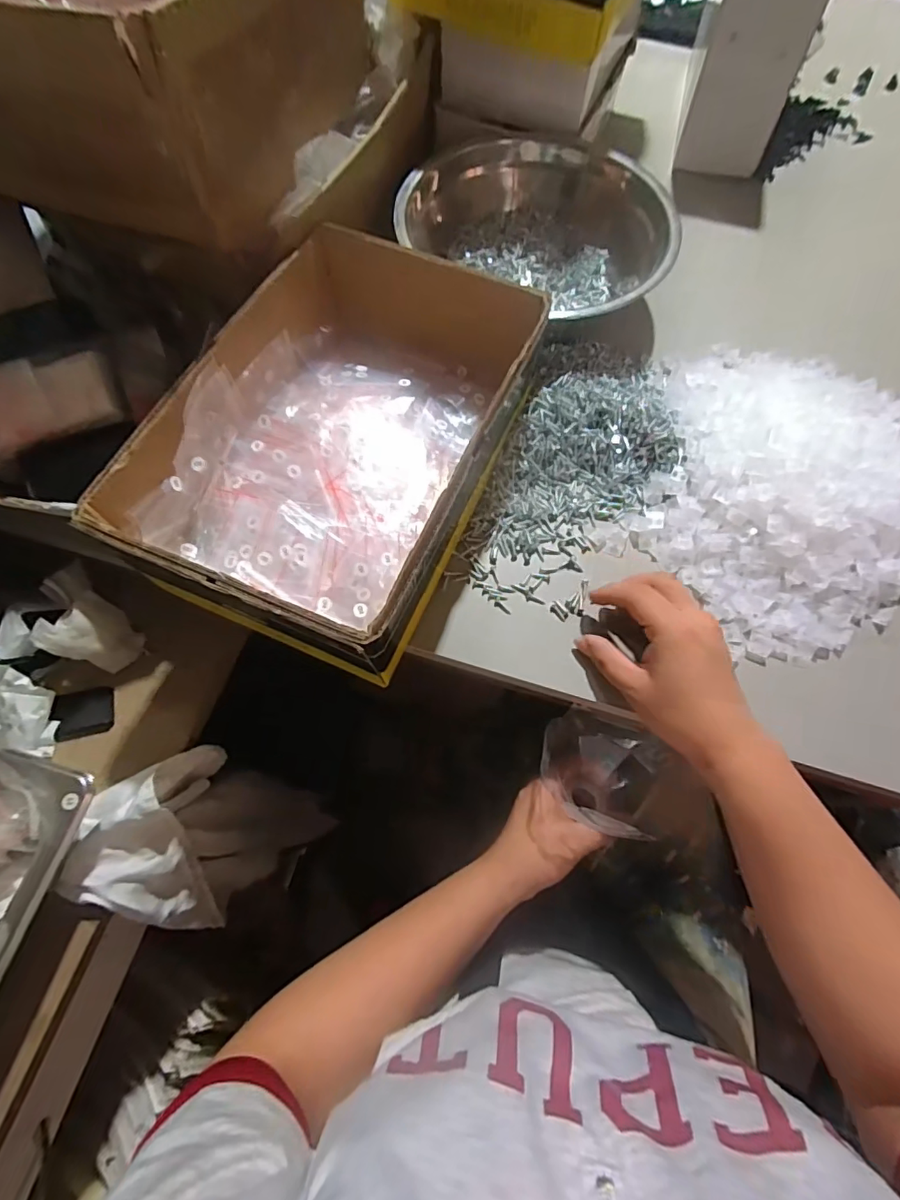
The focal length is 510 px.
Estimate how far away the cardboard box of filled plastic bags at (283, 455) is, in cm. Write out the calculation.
Edge pixels: (397, 245), (220, 616)
Real size ≈ 30.6 cm
Apparent size = √((397 - 220)² + (616 - 245)²) = 411 px
Depth = focal length × real size / apparent size = 510 × 30.6 / 411 = 38.0 cm
